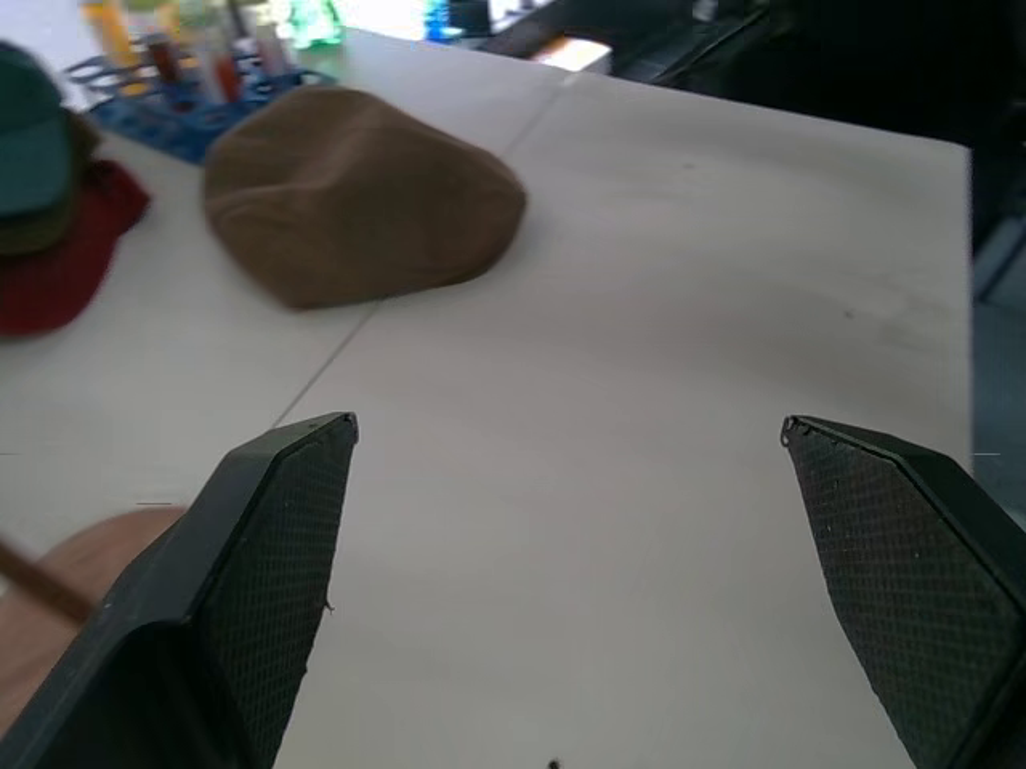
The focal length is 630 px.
check: width of the plain brown cap at column 343, row 201 < 10 centimetres? (yes/no) no
Let me know the depth of the plain brown cap at column 343, row 201. 42.2 centimetres
